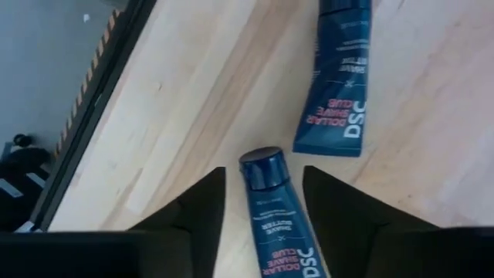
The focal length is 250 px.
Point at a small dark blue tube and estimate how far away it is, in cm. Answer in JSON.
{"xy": [289, 258], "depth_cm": 16.2}
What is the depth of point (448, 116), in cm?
14.9
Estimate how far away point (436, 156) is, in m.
0.151
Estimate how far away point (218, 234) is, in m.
0.088
